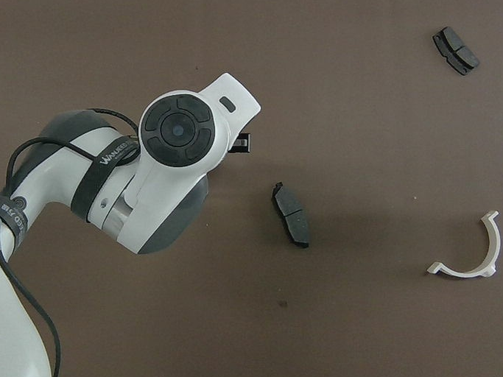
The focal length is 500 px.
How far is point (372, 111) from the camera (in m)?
0.90
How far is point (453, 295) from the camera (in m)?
0.85
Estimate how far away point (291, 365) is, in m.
0.84
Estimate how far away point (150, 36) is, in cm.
91.3
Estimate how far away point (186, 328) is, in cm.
84.6
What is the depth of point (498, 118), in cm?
89.4
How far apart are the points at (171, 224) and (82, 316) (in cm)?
41.6
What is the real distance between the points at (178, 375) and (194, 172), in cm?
48.5
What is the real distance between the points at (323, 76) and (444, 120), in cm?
22.7
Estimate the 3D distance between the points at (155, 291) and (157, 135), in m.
0.45
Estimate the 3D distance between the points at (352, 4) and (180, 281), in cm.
58.9
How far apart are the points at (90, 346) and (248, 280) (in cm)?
28.5
